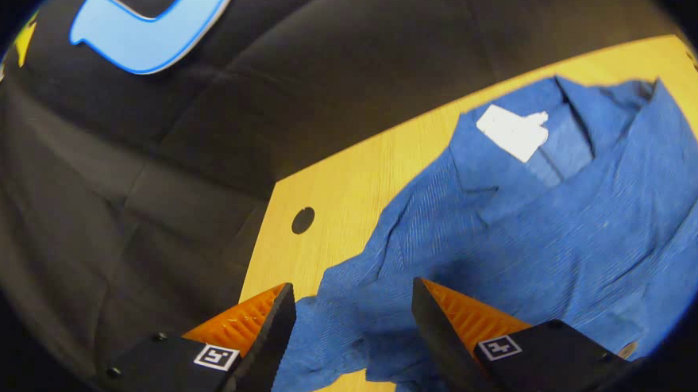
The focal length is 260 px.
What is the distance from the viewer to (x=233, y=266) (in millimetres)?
615

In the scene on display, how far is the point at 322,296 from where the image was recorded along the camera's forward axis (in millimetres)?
281

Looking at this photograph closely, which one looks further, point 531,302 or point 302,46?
point 302,46

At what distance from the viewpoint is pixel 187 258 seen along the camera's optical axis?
0.542 m

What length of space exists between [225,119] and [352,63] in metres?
0.226

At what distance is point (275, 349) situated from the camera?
0.101 meters

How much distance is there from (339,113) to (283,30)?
173 mm

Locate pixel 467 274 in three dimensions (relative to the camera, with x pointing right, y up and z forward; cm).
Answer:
(10.3, -7.8, 19.6)

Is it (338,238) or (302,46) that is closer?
(302,46)

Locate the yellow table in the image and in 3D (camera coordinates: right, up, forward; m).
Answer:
(340,186), at (-0.014, 0.018, 0.408)

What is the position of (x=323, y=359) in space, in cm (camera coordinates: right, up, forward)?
(-2.6, -20.0, 21.9)

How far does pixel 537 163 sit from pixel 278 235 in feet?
1.361

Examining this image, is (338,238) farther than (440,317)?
Yes

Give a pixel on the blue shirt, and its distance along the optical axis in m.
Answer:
(546, 226), 0.170 m

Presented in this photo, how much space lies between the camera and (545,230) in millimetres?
169

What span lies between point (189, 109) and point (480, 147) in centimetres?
43.2

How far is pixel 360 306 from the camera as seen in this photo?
0.246m

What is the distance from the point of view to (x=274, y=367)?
95mm

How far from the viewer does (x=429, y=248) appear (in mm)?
240
